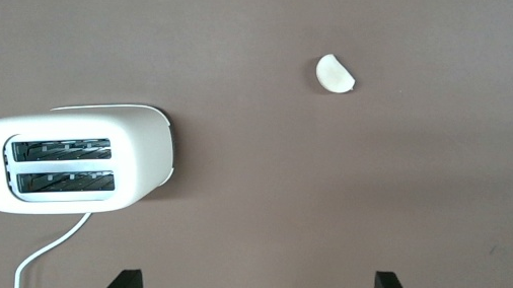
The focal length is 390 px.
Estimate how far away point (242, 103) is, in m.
0.638
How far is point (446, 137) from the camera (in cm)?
63.7
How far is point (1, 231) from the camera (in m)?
0.685
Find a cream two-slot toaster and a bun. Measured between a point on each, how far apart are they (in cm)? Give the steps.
Cream two-slot toaster: pixel (68, 157), depth: about 53.9 cm
Bun: pixel (336, 74), depth: about 60.6 cm
Gap across the image: about 39.8 cm
Depth gap = 60.6 - 53.9 = 6.7 cm
Total distance = sqrt(gap across the image^2 + depth gap^2) = sqrt(39.8^2 + 6.7^2) = 40.4 cm
